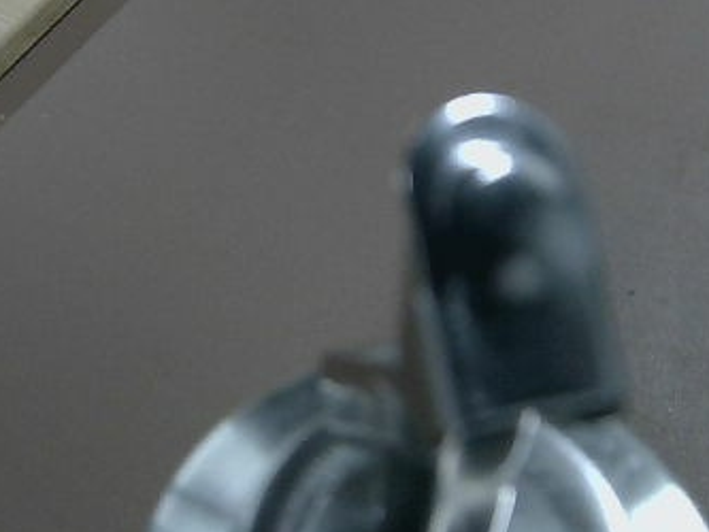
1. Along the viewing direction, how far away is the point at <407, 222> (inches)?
14.6 in
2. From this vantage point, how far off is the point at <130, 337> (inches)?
14.1 in
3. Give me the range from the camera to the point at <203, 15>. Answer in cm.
44.3 cm
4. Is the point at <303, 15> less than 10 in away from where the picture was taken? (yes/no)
No
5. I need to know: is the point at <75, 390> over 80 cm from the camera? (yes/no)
No
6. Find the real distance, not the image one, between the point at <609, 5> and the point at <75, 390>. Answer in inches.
11.1 in
